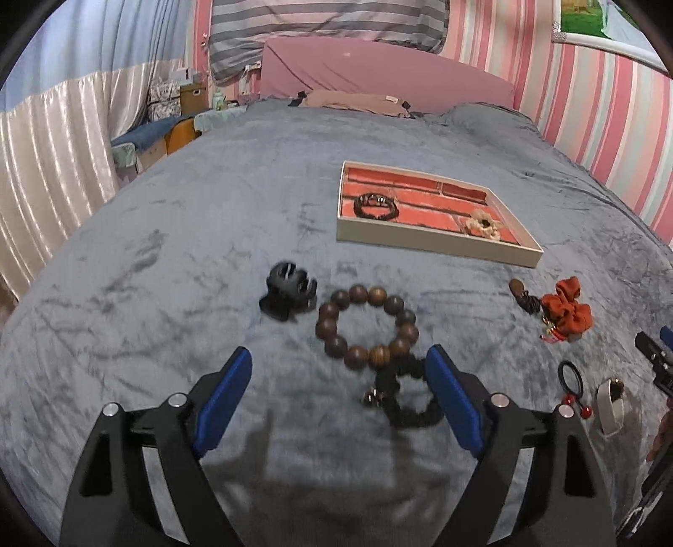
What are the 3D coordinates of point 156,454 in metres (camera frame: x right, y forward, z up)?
(-0.136, 0.124, -0.134)

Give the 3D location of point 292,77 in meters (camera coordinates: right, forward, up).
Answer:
(-0.325, 1.441, 1.429)

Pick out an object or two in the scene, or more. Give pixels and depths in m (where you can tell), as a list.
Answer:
- dark bracelet (376,205)
- black bead bracelet (403,396)
- grey-blue plush bedspread (210,235): 0.319 m
- brown wooden bead bracelet (366,326)

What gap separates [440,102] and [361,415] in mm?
2043

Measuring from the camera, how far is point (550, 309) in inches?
9.91

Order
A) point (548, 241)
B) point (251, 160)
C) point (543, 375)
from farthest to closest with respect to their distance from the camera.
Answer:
1. point (251, 160)
2. point (548, 241)
3. point (543, 375)

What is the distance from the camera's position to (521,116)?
124.8 centimetres

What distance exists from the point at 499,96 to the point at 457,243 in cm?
208.1

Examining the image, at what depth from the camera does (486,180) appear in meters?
0.635

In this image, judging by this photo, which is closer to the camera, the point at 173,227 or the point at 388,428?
the point at 388,428

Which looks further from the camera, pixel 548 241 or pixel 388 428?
pixel 548 241

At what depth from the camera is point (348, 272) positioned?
0.953ft

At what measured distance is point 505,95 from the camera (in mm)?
1372

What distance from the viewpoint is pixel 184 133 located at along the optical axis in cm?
139.2

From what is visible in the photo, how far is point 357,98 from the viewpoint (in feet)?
4.696

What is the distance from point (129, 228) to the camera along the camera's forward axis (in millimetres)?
319

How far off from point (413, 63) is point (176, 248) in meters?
1.990

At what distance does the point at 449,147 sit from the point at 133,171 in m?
1.715
